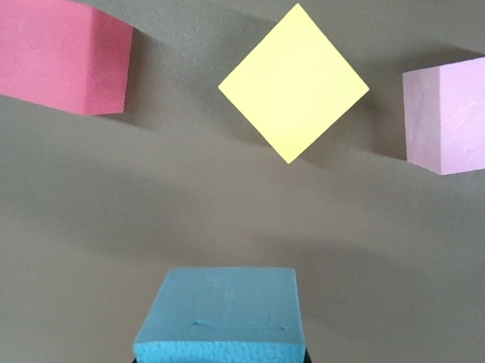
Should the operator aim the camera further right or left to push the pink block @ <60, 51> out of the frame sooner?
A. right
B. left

A

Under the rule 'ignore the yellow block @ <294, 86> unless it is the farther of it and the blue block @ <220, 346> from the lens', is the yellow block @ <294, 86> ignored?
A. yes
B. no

B

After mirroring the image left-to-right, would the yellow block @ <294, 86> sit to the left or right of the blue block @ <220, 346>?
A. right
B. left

B

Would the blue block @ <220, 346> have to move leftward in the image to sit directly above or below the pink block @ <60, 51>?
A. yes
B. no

A

